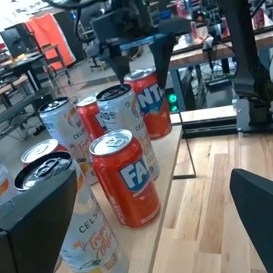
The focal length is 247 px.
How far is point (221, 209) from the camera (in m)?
0.493
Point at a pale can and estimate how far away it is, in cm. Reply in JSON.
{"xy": [92, 228], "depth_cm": 22.6}
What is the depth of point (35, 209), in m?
0.070
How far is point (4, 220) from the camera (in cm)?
6.2
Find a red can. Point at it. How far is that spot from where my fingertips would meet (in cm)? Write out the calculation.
Where the fingertips would meet: at (156, 181), depth ≈ 11.0 cm
Red can: at (125, 180), depth ≈ 28.4 cm
Forward = object depth - fingertip depth = 28.4 - 11.0 = 17.4 cm
Right of the fingertips ≈ -1.9 cm
Down from the fingertips ≈ 2.9 cm
Total distance = √(forward² + right² + down²) = √(17.4² + (-1.9)² + 2.9²) = 17.7 cm
